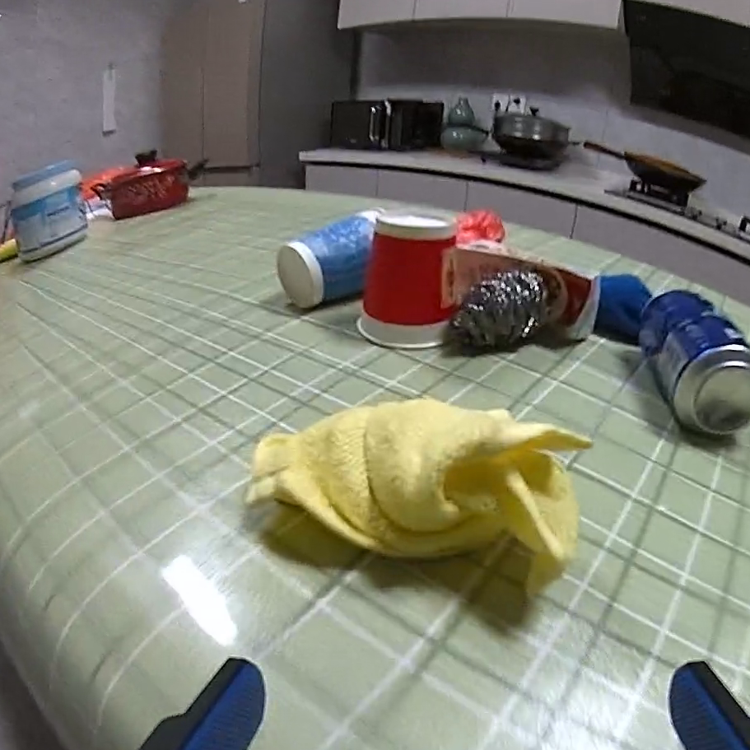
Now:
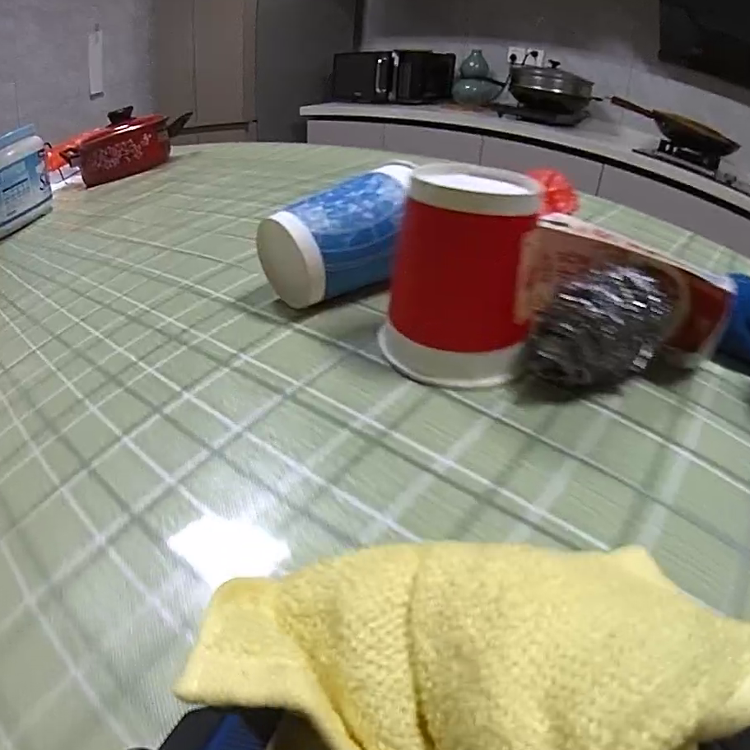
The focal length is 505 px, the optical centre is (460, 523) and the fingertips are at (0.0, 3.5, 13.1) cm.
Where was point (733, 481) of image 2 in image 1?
[590, 397]
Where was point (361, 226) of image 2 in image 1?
[348, 252]
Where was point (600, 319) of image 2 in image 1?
[495, 301]
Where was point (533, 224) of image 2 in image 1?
[452, 244]
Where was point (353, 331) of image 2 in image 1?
[341, 320]
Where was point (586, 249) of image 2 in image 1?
[496, 262]
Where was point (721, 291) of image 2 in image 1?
[586, 280]
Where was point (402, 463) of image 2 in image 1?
[366, 383]
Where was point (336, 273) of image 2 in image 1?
[331, 283]
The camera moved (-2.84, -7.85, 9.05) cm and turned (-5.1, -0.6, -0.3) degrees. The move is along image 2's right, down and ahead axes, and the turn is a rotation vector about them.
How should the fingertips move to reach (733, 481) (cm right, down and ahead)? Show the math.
Same point in image 1: (590, 397)
Lens distortion: too large to triangulate
Estimated depth ≈ 17.5 cm
Right of the camera ≈ 10.6 cm
Down from the camera ≈ -1.7 cm
Offset = (right, down, depth) − fingertips = (10.6, -1.7, 17.5) − (0.0, 3.5, 13.1) = (10.6, -5.2, 4.4) cm
Would closing now pinch that exact spot? no
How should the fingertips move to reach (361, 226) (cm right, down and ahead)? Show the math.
Same point in image 1: (348, 252)
Lens distortion: too large to triangulate
Estimated depth ≈ 19.6 cm
Right of the camera ≈ -4.4 cm
Down from the camera ≈ -13.4 cm
Offset = (right, down, depth) − fingertips = (-4.4, -13.4, 19.6) − (0.0, 3.5, 13.1) = (-4.4, -16.9, 6.5) cm
Would closing now pinch that exact spot? no
